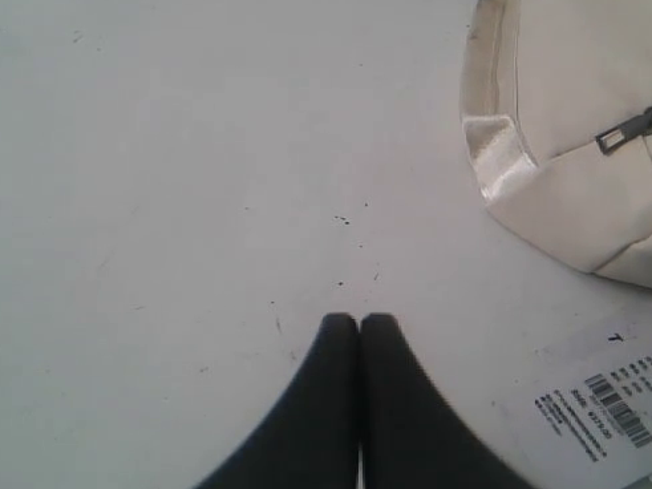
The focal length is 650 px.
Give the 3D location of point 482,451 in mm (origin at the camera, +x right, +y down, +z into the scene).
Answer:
(18, 23, 77)

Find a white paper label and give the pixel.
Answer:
(651, 400)

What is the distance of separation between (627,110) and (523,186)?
3.9 cm

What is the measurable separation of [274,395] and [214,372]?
1.8 cm

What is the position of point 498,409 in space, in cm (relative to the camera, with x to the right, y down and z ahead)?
(4.6, 4.4, 18.0)

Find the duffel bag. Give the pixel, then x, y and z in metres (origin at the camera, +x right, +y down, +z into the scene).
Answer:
[644, 72], at (0.095, -0.051, 0.189)

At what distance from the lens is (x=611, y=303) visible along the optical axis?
20.7cm

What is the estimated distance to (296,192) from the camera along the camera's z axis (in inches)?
9.55

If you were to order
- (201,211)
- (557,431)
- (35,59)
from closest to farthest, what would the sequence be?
(557,431) → (201,211) → (35,59)

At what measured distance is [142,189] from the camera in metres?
0.24

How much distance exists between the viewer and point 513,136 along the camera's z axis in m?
0.22

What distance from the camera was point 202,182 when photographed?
245mm

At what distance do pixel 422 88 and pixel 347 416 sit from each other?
23.8 centimetres

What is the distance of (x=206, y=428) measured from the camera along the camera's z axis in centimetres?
17.4

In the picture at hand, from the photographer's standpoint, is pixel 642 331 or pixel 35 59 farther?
pixel 35 59

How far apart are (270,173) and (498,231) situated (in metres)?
0.09

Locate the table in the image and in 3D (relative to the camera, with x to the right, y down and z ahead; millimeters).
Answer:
[128, 164], at (-76, -31, 252)

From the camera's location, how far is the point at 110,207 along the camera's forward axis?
0.23 m

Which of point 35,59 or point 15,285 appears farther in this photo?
point 35,59

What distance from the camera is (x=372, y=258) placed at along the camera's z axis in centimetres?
21.9
